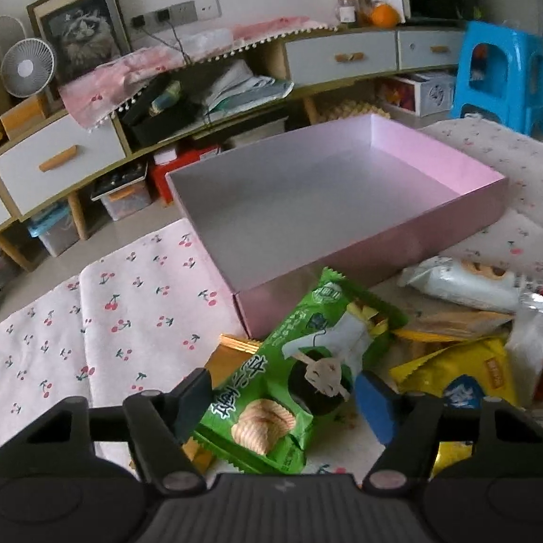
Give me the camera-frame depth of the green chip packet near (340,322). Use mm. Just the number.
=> 166
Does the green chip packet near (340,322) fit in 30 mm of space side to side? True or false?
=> false
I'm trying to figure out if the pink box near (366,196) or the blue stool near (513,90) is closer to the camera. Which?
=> pink box
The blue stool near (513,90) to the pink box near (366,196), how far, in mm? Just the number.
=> 1150
